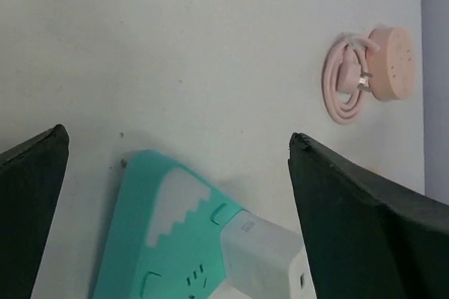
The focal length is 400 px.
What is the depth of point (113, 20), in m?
0.265
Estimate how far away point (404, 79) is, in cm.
54.5
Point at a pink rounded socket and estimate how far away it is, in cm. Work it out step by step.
Pixel: (391, 65)
Edge pixels: (391, 27), (391, 99)
Apparent size = 99 - 27 = 72 px
Real size ≈ 9.6 cm
Distance from the camera = focal length · real size / apparent size = 400 · 9.6 / 72 = 53.3 cm
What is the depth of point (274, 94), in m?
0.385
